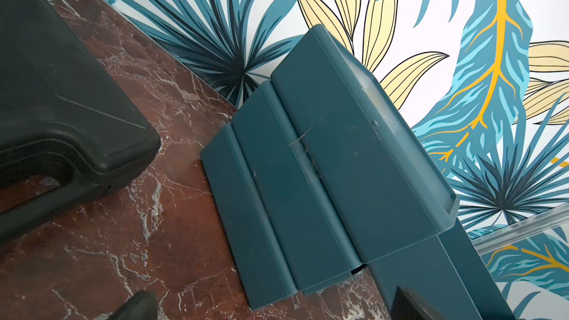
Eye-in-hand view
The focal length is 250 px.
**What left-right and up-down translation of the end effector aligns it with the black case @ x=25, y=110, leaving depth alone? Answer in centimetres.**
left by 17.4; up by 3.7

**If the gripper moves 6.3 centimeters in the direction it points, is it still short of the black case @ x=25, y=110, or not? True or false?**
True

